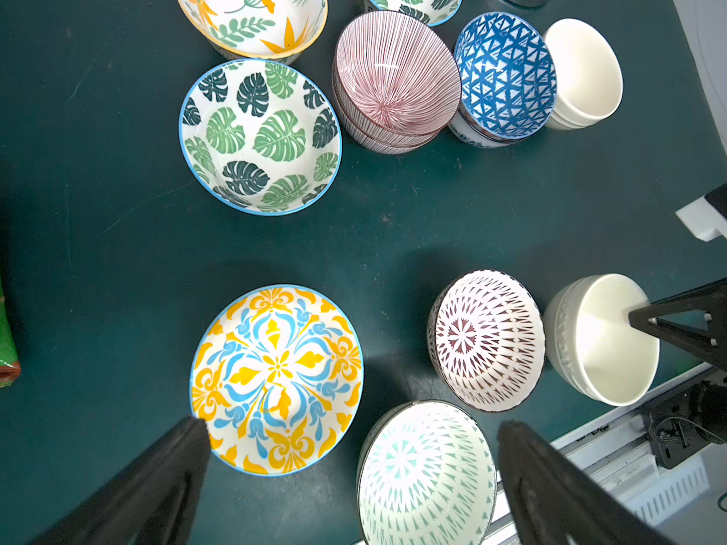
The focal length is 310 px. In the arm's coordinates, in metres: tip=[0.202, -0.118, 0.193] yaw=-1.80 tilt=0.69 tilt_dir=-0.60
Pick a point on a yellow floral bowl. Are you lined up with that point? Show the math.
Yellow floral bowl: pixel (274, 378)
Where the gripper would land if lowered straight down: (295, 363)
Error right in the image ≈ -0.017 m
Error up in the image ≈ -0.011 m
Image right, in the arm's axes = (cos(yaw), sin(yaw)) = (cos(-1.80), sin(-1.80)) = (-0.227, -0.974)
Image up, in the arm's axes = (-sin(yaw), cos(yaw)) = (0.974, -0.227)
Move = error right × image right + error up × image up = -0.017 × (-0.227, -0.974) + (-0.011) × (0.974, -0.227) = (-0.007, 0.019) m
New position = tip + move = (0.202, -0.118) + (-0.007, 0.019) = (0.195, -0.099) m
Distance to move = √((-0.007)² + 0.019²) = 0.02025 m
Lined up (within 0.02 m)? 0.02025 ≥ 0.02, so no
